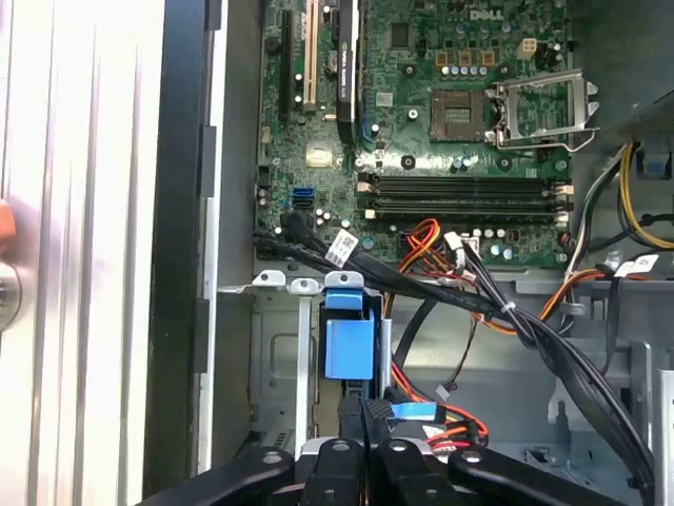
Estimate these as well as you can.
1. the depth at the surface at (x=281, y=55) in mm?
333 mm.
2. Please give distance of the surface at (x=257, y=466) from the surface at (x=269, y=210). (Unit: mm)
250 mm.
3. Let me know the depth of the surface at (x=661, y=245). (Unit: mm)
282 mm.
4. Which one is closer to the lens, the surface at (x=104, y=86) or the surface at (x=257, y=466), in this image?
The surface at (x=257, y=466).
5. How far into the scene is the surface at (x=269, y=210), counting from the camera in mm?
333 mm.
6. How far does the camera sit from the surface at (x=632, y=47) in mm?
262 mm.
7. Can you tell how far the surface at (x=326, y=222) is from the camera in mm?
330 mm.
